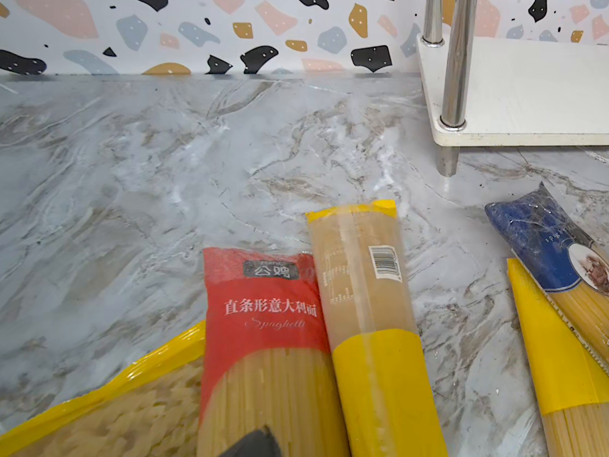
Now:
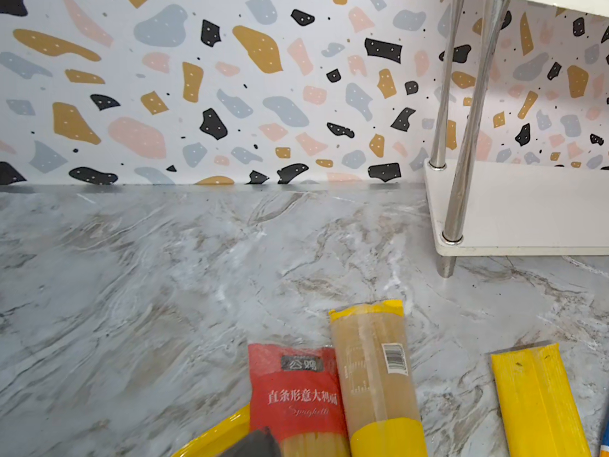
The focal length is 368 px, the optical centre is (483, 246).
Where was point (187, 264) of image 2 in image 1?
[133, 162]
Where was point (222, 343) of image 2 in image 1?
[179, 251]
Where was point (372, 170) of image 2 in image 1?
[356, 55]
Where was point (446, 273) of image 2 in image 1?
[448, 171]
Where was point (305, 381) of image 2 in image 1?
[274, 289]
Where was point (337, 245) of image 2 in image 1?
[316, 140]
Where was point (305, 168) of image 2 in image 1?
[274, 52]
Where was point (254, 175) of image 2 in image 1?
[213, 61]
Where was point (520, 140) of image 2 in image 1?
[535, 13]
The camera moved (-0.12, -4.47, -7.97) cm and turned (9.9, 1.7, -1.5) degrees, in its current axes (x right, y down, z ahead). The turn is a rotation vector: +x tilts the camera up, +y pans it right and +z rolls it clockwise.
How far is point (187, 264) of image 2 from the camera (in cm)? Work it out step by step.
Match in image 1: (133, 162)
Lens distortion: small
Without the rotation = (133, 162) rotated by (-9.9, -1.7, 1.5) degrees = (123, 216)
Disparity in x = 123 - 187 = -64 px
Pixels from centre = 123 - 483 = -360 px
Depth = (focal length · move right - pixels from centre · move ahead) / disparity = (368 · (-0.12) - (-360) · (-7.97)) / (-64) = (-44.16 - 2869.2) / (-64) = -2913.36 / (-64) = 45.5 cm
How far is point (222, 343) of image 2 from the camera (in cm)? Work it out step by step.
Match in image 1: (179, 251)
Lens distortion: small, but non-square pixels can throw off triangulation
Depth ≈ 39.7 cm
